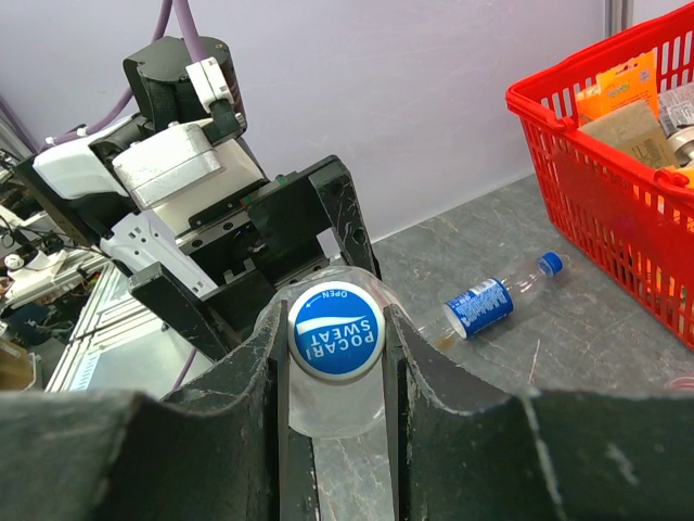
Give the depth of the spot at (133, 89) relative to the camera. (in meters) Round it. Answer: 0.27m.
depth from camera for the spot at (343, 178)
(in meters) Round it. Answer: 0.23m.
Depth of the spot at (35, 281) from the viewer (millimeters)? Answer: 1256mm.
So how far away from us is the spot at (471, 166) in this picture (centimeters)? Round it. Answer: 87cm.
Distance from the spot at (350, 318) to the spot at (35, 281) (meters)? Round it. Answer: 1.46m.
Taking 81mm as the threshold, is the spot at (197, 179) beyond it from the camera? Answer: Yes.
